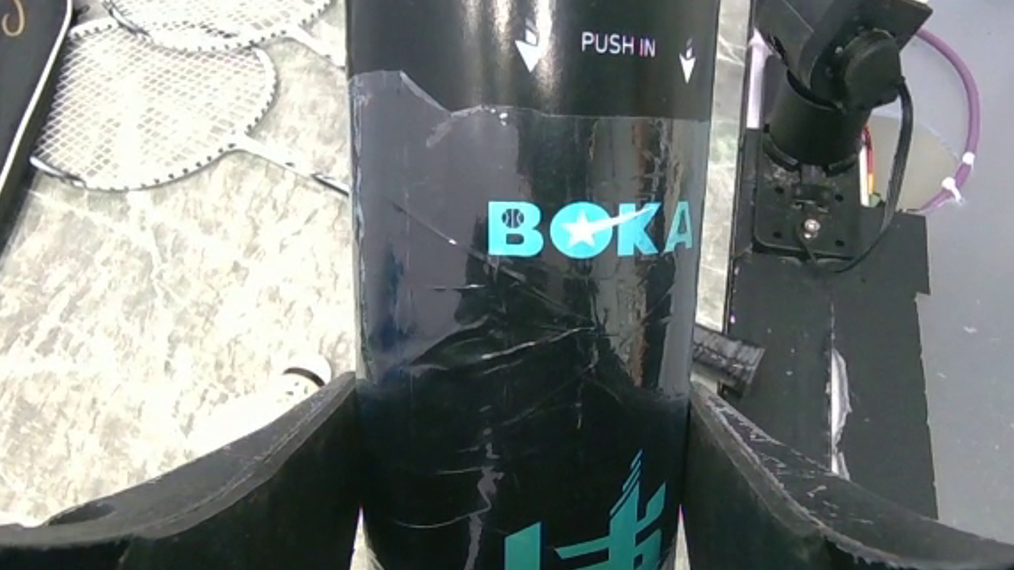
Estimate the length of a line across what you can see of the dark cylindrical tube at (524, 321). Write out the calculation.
Physical span ≈ 5.7 cm
Endpoints: (358, 321), (692, 321)
Span in pixels = 692 - 358 = 334 px
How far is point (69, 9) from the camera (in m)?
0.61
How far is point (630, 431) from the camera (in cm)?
11.2
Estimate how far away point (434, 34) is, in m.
0.10
